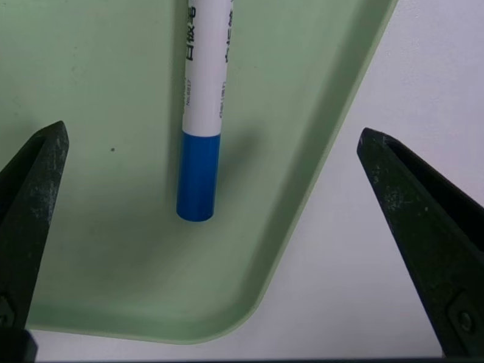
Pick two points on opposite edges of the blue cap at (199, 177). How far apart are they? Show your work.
True size: about 1.5 cm
Opposite edges: (179, 175), (216, 179)
Size in the image = sqrt((216 - 179)^2 + (179 - 175)^2) = 37 px
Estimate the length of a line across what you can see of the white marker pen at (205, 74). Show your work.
True size: about 1.5 cm
Opposite edges: (186, 73), (226, 76)
Size in the image = sqrt((226 - 186)^2 + (76 - 73)^2) = 40 px
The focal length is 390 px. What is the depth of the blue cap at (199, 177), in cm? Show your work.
Depth = focal length * true size / size in the image = 390 * 1.5 / 37 = 15.8 cm
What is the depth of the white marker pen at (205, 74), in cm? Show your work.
Depth = focal length * true size / size in the image = 390 * 1.5 / 40 = 14.6 cm
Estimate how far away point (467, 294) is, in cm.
7.7
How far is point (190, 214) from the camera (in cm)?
16.4
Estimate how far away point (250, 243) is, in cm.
19.2
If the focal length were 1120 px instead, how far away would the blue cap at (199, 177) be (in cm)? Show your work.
Depth = focal length * true size / size in the image = 1120 * 1.5 / 37 = 45.4 cm
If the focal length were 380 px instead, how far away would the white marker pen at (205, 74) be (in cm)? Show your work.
Depth = focal length * true size / size in the image = 380 * 1.5 / 40 = 14.2 cm
